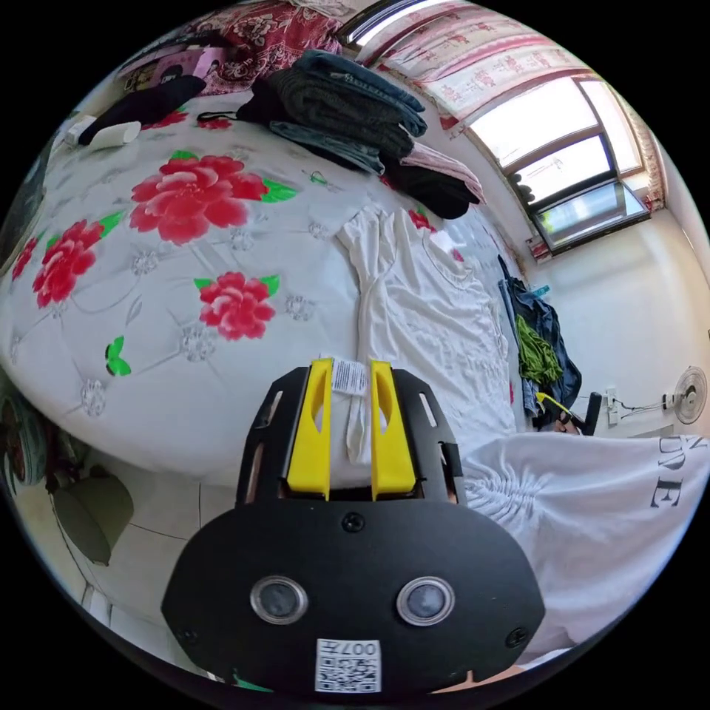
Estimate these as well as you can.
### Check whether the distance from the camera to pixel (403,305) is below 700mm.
yep

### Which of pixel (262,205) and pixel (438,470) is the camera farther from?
pixel (262,205)

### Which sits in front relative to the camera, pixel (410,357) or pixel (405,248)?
pixel (410,357)

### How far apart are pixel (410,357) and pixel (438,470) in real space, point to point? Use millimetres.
278mm

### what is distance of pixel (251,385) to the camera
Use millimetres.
188mm

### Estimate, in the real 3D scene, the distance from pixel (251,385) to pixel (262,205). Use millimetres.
258mm

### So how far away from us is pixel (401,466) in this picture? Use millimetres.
66mm

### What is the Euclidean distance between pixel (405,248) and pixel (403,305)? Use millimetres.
155mm

